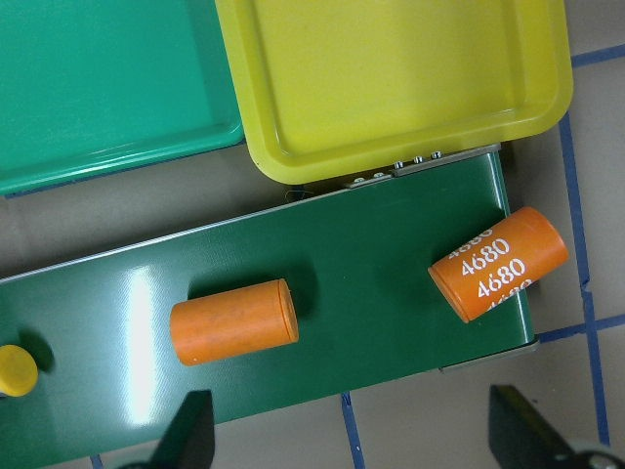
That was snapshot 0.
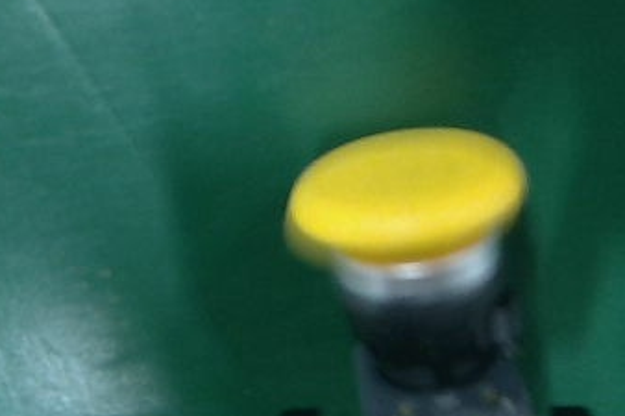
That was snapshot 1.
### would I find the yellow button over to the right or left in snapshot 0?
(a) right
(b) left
(b) left

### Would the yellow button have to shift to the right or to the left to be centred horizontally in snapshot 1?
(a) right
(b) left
(b) left

